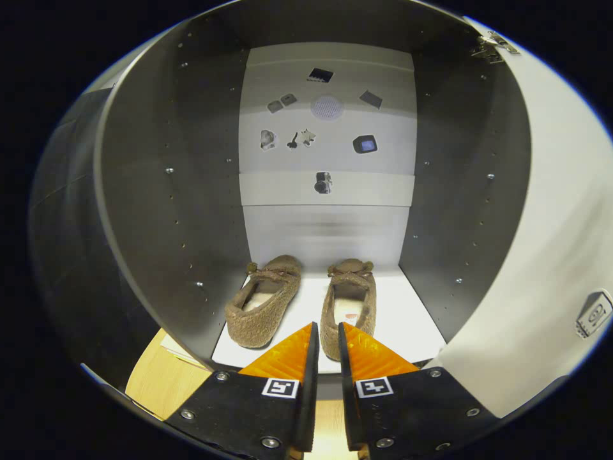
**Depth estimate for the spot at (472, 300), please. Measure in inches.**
About 7.4 inches from the camera.

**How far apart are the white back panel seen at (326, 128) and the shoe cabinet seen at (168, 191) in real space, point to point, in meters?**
roughly 0.304 meters

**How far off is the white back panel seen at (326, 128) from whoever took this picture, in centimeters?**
Roughly 35.6 centimeters from the viewpoint.

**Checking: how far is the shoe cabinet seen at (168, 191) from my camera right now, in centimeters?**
Its depth is about 19.3 centimeters.

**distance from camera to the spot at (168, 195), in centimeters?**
About 19.4 centimeters.

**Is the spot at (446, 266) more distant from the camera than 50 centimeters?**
no

